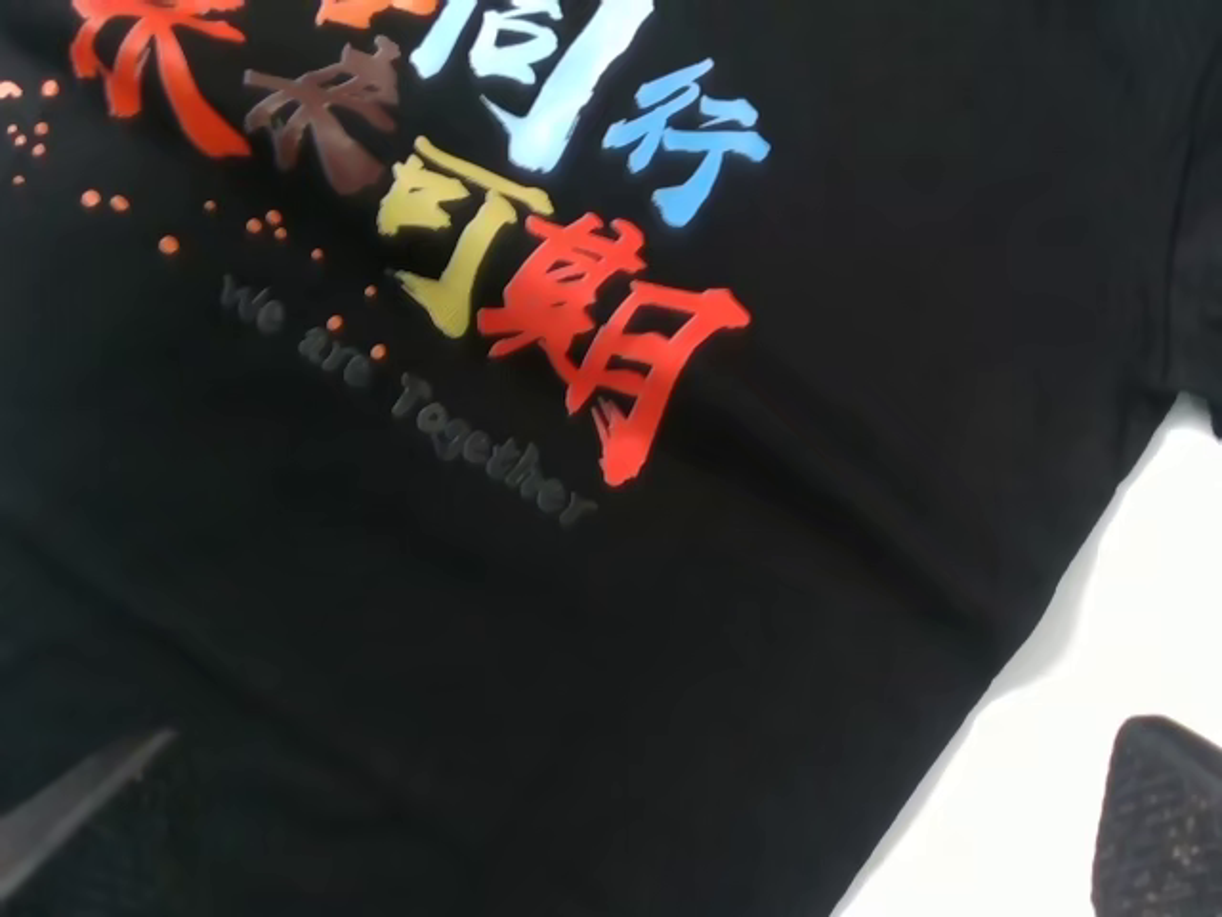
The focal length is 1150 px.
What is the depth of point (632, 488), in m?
0.323
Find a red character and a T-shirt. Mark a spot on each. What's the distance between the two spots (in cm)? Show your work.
Red character: at (554, 291), depth ≈ 31.6 cm
T-shirt: at (566, 425), depth ≈ 32.7 cm
Gap in the image plane ≈ 3.6 cm
Depth gap = 32.7 - 31.6 = 1.1 cm
Total distance = √(gap in the image plane² + depth gap²) = √(3.6² + 1.1²) = 3.8 cm
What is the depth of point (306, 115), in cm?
34.1
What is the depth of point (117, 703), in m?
0.341
